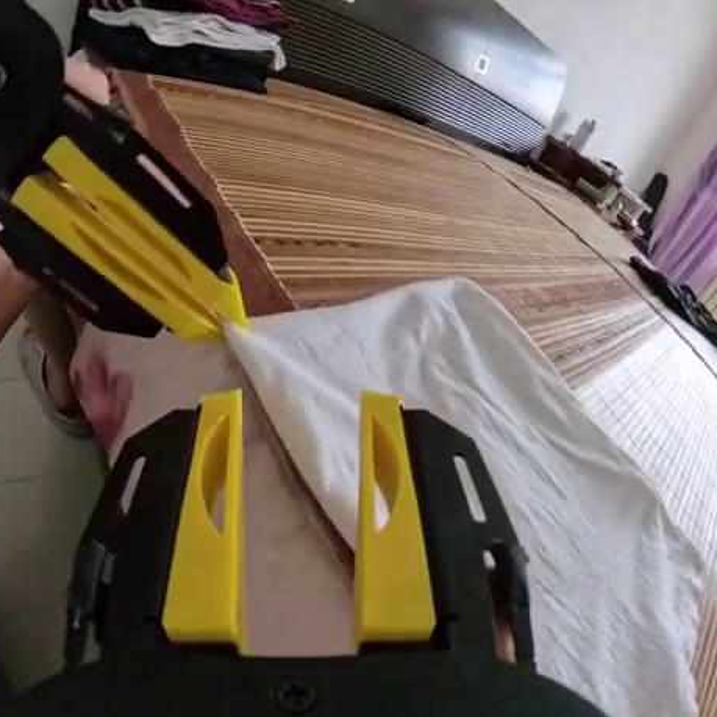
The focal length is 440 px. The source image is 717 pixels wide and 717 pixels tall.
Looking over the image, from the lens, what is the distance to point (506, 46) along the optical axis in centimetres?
190.1

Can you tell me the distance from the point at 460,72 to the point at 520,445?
81.91 inches

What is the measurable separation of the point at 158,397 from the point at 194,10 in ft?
2.844

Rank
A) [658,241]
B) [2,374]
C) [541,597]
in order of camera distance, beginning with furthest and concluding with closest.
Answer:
[658,241] > [2,374] > [541,597]

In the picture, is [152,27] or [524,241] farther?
[524,241]

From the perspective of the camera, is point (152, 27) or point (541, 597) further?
point (152, 27)

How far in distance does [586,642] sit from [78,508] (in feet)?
2.992

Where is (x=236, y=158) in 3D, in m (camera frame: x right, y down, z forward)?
(-0.173, -0.294, 0.587)

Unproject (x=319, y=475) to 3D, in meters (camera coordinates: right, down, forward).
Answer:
(-0.023, 0.072, 0.265)

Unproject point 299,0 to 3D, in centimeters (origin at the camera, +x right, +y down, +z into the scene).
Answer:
(-16.5, -124.3, 122.2)

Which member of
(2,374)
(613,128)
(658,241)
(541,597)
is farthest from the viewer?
(658,241)

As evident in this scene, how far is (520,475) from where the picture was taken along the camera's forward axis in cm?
35.3

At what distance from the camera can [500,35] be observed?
1832 mm

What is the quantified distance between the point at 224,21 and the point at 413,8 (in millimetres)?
1135

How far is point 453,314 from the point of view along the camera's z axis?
0.481 m

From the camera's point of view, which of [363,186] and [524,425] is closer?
[524,425]

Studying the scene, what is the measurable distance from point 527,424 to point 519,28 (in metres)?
2.412

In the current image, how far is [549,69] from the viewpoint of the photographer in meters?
2.206

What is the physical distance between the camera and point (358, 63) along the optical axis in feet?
5.003

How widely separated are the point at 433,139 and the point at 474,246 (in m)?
0.793

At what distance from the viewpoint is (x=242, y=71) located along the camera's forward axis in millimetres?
887

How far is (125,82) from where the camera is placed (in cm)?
63.8

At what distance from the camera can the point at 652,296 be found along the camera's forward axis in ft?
4.183
